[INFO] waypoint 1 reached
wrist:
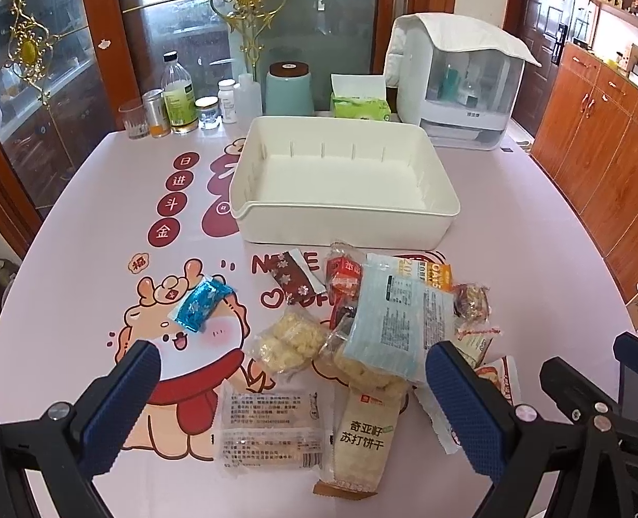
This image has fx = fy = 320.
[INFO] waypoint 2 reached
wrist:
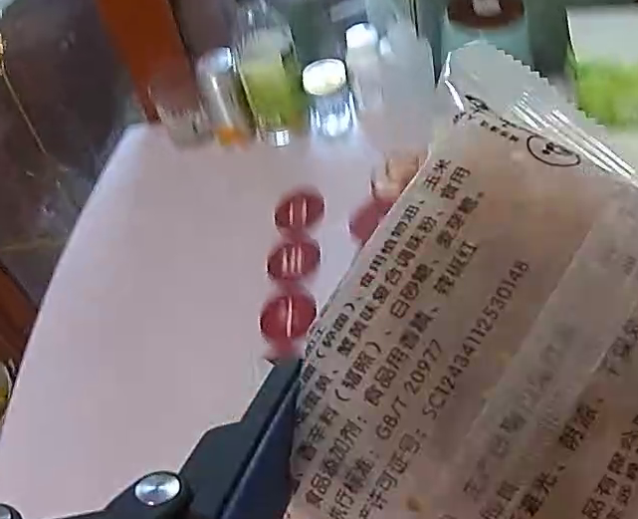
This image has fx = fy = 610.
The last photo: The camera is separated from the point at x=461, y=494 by 98 mm.
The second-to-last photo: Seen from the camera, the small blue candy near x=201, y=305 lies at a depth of 365 mm.
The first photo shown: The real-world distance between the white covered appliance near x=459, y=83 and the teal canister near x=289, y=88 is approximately 365 mm.
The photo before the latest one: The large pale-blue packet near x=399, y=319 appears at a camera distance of 327 mm.
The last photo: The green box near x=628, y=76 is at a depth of 593 mm.
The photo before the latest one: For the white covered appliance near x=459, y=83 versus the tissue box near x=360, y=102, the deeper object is the tissue box.
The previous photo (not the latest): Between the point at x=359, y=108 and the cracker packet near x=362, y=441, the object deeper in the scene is the point at x=359, y=108.
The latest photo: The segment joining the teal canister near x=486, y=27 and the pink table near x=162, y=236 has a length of 423 mm.
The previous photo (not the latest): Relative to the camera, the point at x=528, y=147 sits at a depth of 2140 mm.
